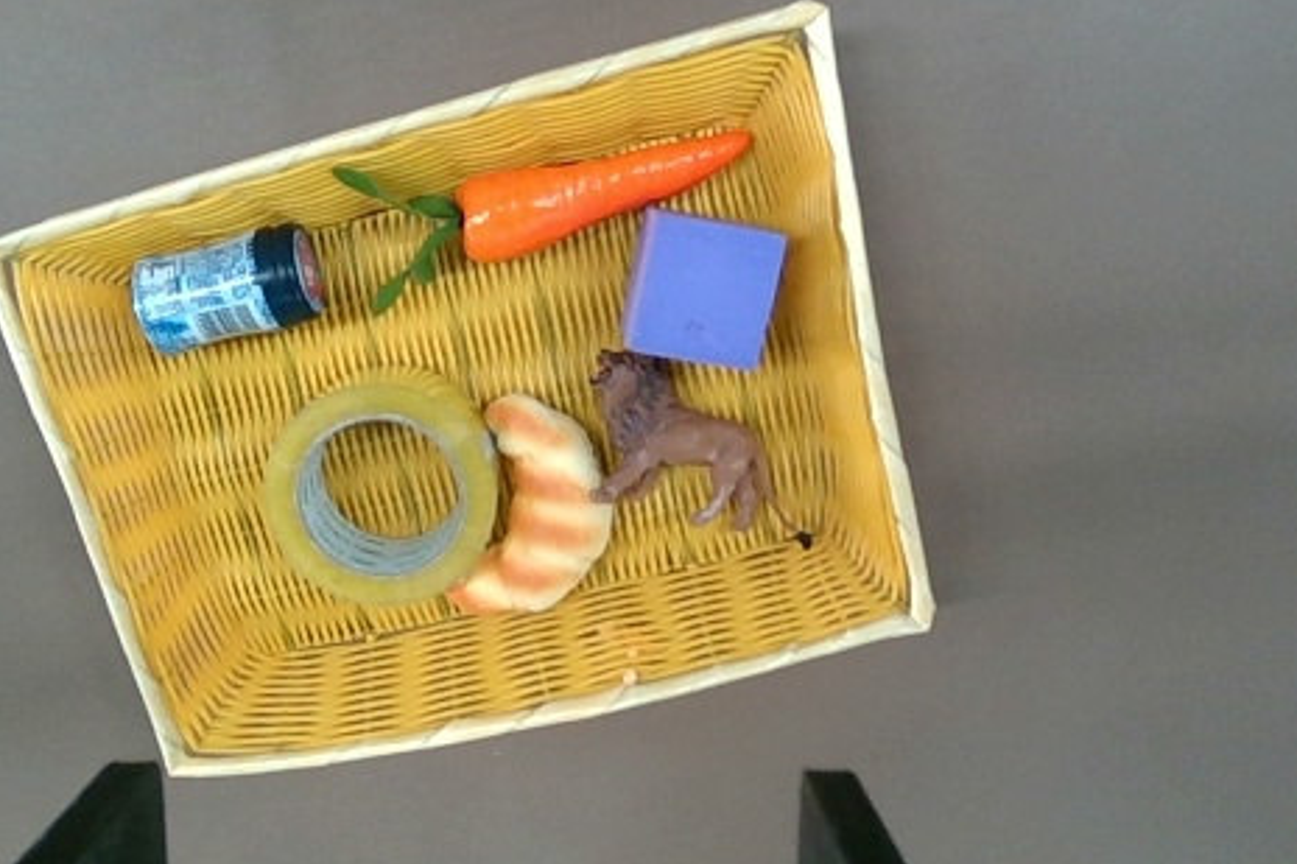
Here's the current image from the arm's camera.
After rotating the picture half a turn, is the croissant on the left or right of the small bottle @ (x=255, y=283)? left
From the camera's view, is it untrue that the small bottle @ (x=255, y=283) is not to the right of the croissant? no
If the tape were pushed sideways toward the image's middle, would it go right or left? right
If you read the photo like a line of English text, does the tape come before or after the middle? before
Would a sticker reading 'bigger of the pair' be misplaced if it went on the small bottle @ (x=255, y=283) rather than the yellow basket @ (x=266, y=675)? yes
